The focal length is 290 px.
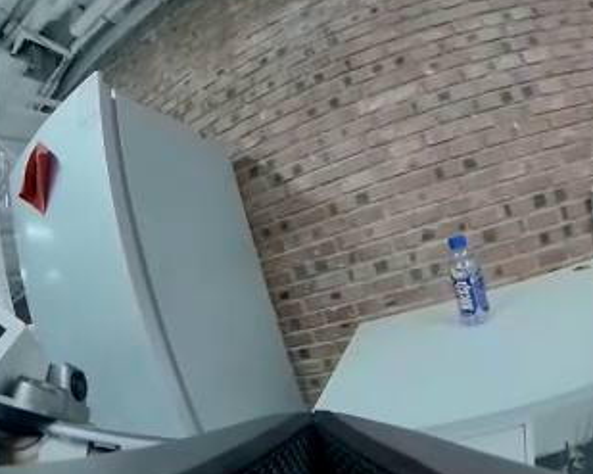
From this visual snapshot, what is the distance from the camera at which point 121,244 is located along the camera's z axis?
1.650 feet

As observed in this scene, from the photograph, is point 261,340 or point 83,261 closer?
point 83,261

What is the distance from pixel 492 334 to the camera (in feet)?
1.623

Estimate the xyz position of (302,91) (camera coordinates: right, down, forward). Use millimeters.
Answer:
(17, -529, 1014)

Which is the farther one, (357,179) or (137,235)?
(357,179)

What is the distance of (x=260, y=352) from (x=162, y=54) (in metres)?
1.443

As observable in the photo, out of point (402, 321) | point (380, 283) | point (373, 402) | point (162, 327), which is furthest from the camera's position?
point (380, 283)

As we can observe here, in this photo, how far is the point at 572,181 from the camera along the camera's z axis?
692mm

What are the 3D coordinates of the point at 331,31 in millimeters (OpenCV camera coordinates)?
(119, -765, 977)

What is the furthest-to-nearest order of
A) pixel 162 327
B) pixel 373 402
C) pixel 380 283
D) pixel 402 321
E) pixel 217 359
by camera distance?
pixel 380 283 > pixel 402 321 > pixel 217 359 > pixel 162 327 > pixel 373 402

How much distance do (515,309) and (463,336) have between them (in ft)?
0.538

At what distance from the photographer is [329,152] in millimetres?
977

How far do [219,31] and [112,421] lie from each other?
1467mm

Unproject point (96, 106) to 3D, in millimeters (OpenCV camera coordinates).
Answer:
(-416, -281, 532)

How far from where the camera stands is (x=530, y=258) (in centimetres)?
74.3

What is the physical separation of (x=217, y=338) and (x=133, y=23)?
5.778ft

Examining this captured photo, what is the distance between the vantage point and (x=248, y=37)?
1.102 metres

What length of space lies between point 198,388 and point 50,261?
0.473 metres

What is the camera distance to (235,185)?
1.017 metres

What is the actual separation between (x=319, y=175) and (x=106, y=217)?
0.670 metres

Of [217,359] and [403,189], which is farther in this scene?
[403,189]

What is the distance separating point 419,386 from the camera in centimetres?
41.4

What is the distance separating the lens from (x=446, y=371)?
16.86 inches
